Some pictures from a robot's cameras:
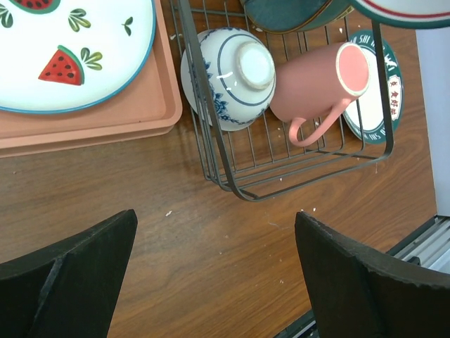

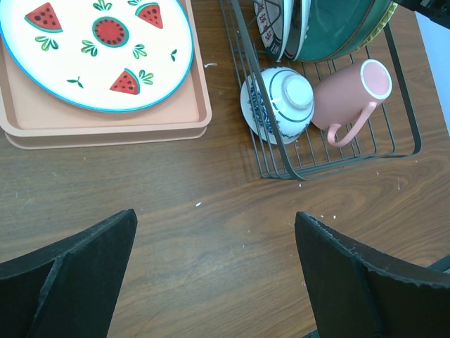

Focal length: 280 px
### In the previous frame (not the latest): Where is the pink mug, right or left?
right

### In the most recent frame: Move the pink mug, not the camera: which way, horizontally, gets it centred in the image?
left

